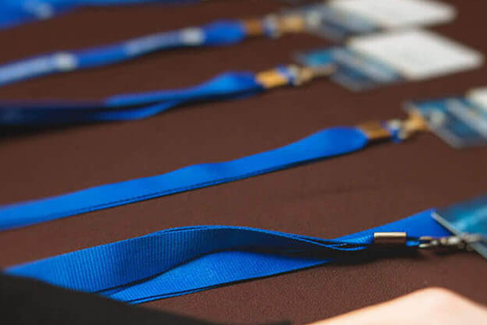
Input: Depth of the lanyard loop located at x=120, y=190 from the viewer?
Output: 92.8 cm
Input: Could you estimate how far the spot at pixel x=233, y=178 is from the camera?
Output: 95.2 cm
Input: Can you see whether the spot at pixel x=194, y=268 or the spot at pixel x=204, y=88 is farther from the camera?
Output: the spot at pixel x=204, y=88
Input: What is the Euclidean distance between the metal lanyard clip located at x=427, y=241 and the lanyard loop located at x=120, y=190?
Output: 17.3 cm
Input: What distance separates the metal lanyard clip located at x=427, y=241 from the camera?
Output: 87.0 cm
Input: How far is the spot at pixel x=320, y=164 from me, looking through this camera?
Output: 97.1 cm
